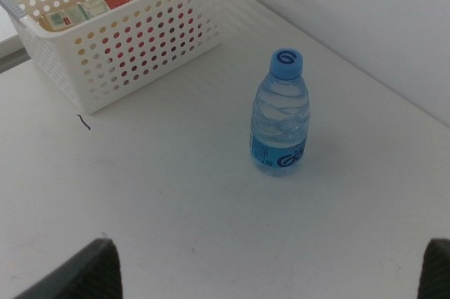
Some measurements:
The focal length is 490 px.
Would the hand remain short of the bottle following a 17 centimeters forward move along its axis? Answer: Yes
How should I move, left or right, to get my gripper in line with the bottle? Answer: Right
